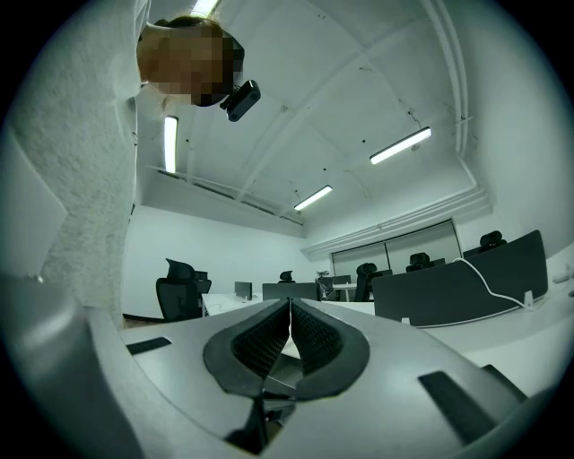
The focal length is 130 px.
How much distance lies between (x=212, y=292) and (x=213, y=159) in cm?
311.7

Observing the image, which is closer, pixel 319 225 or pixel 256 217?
pixel 256 217

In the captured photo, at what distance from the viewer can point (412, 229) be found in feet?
8.901

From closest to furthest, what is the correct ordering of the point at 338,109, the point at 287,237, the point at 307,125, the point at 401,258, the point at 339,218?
the point at 338,109, the point at 307,125, the point at 401,258, the point at 339,218, the point at 287,237

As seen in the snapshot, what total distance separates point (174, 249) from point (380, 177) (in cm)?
536.6

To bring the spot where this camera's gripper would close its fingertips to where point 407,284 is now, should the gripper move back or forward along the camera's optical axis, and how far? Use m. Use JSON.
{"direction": "forward", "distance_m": 0.325}

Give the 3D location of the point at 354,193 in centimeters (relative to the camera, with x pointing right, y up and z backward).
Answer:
(202.5, 106.2, -379.4)

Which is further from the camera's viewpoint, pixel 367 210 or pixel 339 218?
pixel 339 218

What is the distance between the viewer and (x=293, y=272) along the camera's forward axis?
4296mm

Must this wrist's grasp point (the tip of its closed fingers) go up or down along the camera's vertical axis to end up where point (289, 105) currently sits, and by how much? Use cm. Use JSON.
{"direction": "up", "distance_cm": 210.6}

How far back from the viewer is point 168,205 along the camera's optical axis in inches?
104.78

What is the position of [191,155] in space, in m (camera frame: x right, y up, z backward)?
(-2.165, 1.636, -2.453)

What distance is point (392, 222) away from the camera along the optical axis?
9.118 ft

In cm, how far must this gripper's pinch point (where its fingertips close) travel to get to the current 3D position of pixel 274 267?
400.0

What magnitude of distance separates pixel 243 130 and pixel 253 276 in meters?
3.412

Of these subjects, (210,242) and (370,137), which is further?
(210,242)

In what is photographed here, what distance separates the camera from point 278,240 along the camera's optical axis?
4370 mm

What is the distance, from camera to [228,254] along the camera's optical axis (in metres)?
3.247

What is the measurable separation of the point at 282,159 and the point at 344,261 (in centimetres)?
359.8

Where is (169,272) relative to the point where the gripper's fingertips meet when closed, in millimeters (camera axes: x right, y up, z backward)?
(-789, -244, -615)

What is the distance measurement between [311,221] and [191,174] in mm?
4205

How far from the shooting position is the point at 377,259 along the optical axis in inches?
134.84

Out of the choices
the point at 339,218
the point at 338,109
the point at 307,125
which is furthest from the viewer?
the point at 339,218

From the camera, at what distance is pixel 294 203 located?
4.278m

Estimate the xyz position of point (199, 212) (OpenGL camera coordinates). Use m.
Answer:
(-2.283, 0.419, -3.135)

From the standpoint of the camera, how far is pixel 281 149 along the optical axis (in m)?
2.646

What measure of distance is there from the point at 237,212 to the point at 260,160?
1.743 m
